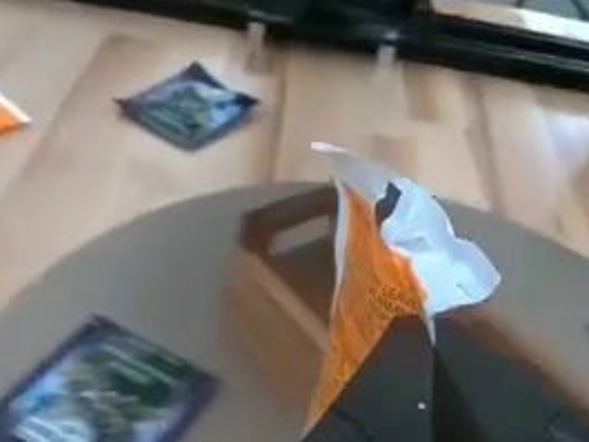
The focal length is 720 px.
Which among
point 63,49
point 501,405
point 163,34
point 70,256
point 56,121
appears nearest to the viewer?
point 501,405

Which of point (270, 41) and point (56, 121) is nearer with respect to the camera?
point (56, 121)

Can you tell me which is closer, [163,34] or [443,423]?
[443,423]

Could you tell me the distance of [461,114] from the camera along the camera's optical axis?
0.544 m

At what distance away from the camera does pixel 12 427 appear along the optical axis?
0.278 m

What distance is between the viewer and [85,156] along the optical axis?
0.429 metres

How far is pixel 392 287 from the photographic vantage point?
0.378 feet

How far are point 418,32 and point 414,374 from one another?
561 mm

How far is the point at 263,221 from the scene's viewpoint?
0.307 metres

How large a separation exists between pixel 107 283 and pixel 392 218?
24.6 cm

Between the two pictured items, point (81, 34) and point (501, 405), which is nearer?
point (501, 405)

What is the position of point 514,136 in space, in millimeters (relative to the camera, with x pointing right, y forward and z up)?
(167, 531, 64)

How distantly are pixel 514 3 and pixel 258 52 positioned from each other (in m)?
0.790

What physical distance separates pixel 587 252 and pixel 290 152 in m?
0.197

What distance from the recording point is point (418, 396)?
3.01 inches

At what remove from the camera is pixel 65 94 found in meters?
0.479

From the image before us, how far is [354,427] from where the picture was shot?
0.227ft

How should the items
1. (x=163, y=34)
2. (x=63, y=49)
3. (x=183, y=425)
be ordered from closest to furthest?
(x=183, y=425), (x=63, y=49), (x=163, y=34)

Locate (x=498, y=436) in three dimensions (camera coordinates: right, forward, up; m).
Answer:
(0.020, 0.068, -0.021)

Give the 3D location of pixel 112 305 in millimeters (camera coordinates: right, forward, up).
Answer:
(-82, 338, -39)

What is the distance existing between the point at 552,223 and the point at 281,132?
0.187 metres

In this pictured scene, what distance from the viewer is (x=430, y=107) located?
1.787 ft

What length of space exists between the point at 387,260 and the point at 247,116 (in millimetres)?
384
